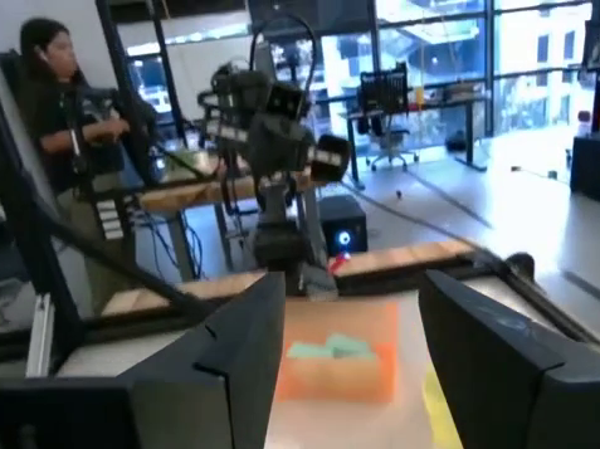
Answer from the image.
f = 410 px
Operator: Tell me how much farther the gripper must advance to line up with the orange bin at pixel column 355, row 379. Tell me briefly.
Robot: Around 28.8cm to go.
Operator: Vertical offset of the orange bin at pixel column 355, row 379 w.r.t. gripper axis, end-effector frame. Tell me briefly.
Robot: Should be 28.1cm down.
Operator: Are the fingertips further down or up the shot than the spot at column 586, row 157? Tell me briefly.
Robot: The fingertips are further down in the shot.
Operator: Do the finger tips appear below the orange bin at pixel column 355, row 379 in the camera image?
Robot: No.
